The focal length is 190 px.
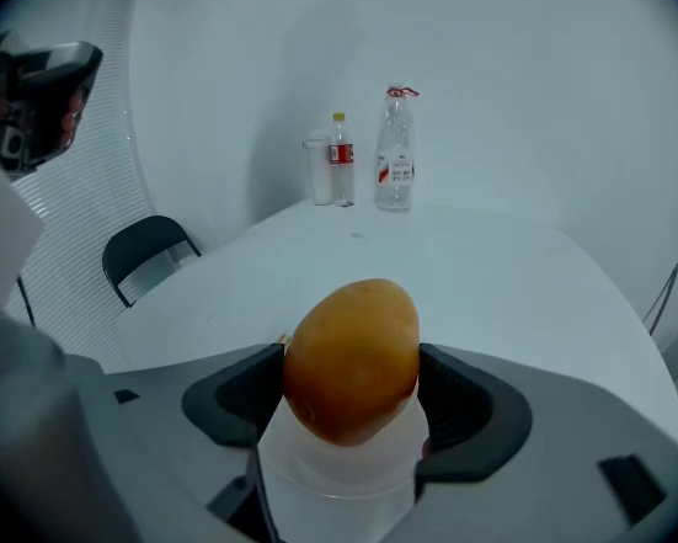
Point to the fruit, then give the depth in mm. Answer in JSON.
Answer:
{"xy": [351, 360], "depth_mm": 69}

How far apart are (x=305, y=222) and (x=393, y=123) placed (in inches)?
12.62

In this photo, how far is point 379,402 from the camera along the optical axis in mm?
69

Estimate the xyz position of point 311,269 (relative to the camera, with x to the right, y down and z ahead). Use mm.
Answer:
(-45, -4, 305)

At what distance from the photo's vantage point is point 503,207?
378 millimetres

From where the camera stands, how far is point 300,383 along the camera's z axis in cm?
7.5

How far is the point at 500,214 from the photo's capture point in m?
0.393

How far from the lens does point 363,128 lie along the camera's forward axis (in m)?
0.410

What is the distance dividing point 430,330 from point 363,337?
158 mm

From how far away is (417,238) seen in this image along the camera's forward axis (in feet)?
1.126

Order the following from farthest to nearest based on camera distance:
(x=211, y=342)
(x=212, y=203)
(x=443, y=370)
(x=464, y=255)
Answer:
(x=212, y=203), (x=464, y=255), (x=211, y=342), (x=443, y=370)

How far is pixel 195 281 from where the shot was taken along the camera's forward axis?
0.311 metres

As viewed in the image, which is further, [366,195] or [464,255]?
[366,195]

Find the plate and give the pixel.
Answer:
(330, 477)

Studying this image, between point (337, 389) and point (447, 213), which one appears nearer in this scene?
point (337, 389)

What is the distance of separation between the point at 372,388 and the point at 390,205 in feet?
1.500

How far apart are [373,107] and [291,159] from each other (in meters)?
0.307

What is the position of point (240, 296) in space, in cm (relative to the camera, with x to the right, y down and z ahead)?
(-15.1, 3.9, 27.2)

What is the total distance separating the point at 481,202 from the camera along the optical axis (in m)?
0.402
